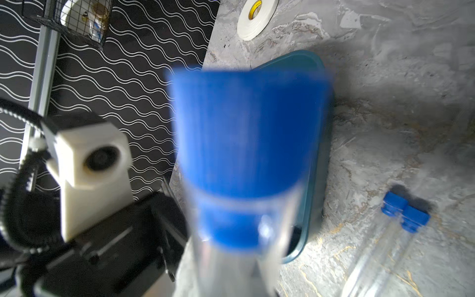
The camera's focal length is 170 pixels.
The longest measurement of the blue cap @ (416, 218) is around 0.02 meters.
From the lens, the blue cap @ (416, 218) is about 0.14 meters away.
